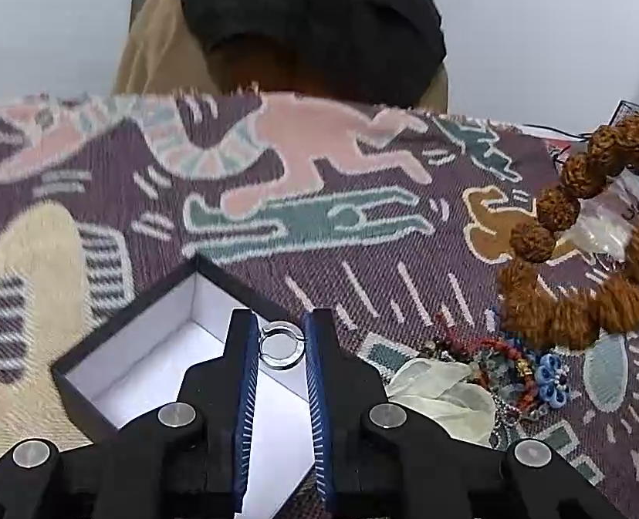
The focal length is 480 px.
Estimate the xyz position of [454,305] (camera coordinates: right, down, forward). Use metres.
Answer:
(0.107, 0.038, 0.367)

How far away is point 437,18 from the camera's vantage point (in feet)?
2.480

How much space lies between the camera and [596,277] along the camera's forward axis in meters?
0.450

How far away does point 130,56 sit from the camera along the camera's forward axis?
638mm

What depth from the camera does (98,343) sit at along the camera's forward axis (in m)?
0.208

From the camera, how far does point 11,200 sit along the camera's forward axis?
310mm

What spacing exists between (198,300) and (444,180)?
1.066 feet

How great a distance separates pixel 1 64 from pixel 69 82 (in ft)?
0.914

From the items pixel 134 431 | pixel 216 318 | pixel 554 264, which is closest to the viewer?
pixel 134 431

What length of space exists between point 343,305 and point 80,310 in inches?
6.99

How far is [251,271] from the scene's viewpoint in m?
0.335

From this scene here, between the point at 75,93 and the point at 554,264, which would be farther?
the point at 75,93

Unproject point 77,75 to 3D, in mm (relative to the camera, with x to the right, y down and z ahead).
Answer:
(-885, -658, 1483)

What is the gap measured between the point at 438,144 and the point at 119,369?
0.439 metres

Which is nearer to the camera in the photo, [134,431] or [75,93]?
[134,431]

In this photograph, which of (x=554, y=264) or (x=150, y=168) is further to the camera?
(x=554, y=264)

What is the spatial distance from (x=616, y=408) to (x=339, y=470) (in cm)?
36.1

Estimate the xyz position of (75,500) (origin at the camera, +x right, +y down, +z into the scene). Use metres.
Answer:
(-0.039, 0.042, 0.065)

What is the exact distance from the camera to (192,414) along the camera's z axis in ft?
0.269

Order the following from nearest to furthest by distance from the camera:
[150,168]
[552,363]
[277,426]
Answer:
[277,426] < [552,363] < [150,168]

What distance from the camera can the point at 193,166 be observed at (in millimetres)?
401

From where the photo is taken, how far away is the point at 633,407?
1.083ft

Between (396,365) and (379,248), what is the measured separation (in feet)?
0.368
